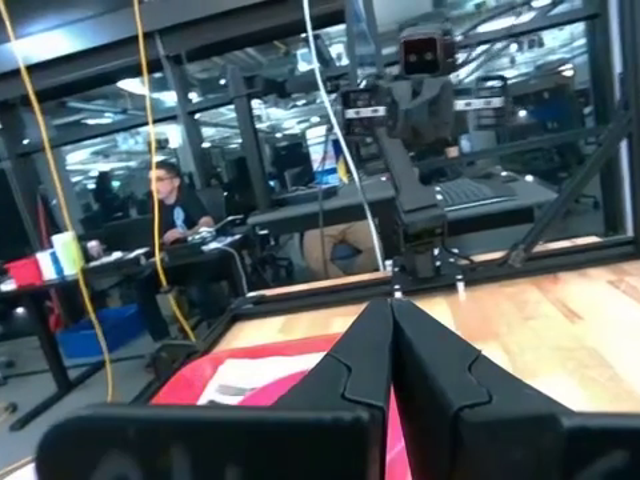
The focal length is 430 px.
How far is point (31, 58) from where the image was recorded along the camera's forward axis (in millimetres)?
3535

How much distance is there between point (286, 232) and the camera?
118.0cm

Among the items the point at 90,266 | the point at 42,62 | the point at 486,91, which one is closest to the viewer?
the point at 486,91

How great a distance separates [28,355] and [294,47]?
3416 millimetres

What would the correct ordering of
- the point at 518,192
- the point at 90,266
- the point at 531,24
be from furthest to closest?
the point at 531,24 > the point at 90,266 > the point at 518,192

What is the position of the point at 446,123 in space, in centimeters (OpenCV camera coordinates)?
(13.4, -12.3, 45.2)

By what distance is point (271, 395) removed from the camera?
0.37 m

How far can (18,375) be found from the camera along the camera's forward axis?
11.092 feet

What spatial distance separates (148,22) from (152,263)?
7.563 feet

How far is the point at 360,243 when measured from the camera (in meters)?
2.82

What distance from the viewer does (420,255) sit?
2.479 feet

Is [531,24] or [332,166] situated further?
[531,24]

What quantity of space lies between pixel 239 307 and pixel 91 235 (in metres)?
2.16

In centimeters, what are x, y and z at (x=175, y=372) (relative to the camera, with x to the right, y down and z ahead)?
(-21.5, 19.8, 64.7)

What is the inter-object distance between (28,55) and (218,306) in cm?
263.3

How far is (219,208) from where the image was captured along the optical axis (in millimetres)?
3340

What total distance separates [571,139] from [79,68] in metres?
4.02

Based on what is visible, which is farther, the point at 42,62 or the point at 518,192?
the point at 42,62

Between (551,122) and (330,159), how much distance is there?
261.8 centimetres

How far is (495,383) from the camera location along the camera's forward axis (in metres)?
0.06

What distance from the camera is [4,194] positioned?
12.979 feet

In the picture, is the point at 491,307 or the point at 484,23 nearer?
the point at 491,307

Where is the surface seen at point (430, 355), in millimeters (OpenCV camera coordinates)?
(19, 20, 73)
